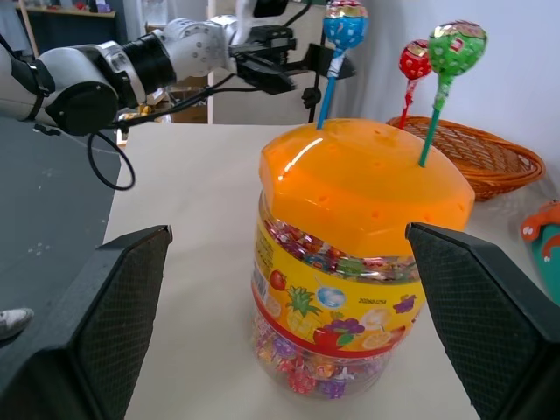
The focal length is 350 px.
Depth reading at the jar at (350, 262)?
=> ~20.1 cm.
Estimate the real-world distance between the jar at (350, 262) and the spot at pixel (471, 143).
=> ~66.9 cm.
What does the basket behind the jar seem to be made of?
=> It seems to be made of woven wicker.
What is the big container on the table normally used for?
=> Storing and displaying candy.
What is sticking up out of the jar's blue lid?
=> The lid is orange; lollipops stick out of it.
